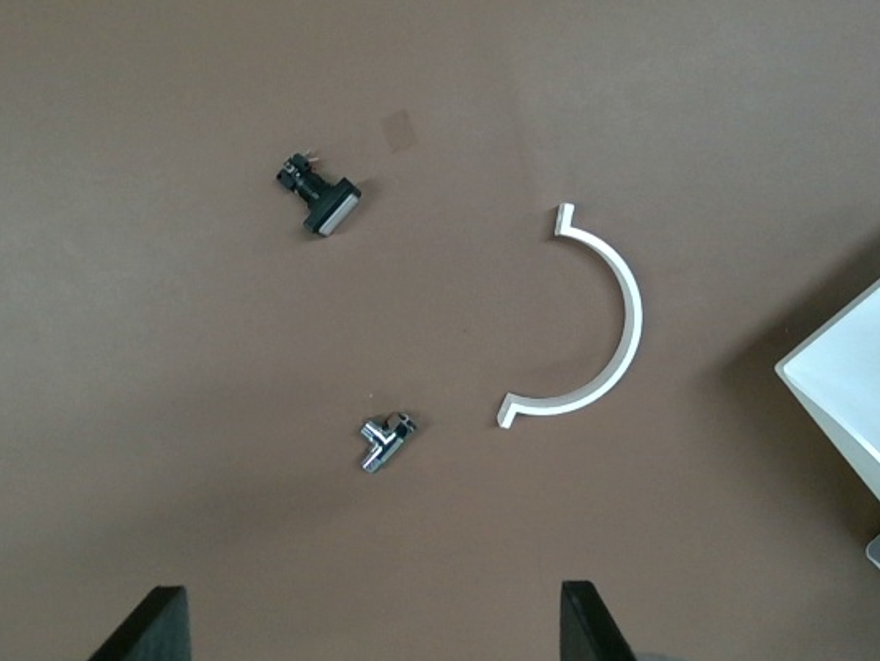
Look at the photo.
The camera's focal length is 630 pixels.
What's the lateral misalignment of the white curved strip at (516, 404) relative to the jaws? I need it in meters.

Right by 0.094m

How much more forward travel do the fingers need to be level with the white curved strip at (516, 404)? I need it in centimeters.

Roughly 37.7cm

